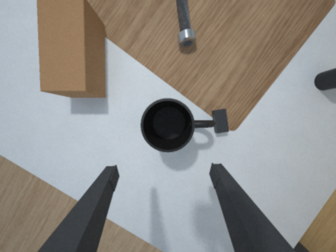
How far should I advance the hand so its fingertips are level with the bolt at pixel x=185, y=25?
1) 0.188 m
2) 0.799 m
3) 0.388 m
1
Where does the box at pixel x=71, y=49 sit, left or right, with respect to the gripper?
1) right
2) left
2
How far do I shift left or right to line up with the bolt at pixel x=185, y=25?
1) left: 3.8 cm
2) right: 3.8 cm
2
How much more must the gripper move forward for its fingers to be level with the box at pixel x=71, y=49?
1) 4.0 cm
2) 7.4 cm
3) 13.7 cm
3
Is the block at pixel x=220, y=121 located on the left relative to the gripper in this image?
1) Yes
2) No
2
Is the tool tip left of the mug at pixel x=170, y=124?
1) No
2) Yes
2
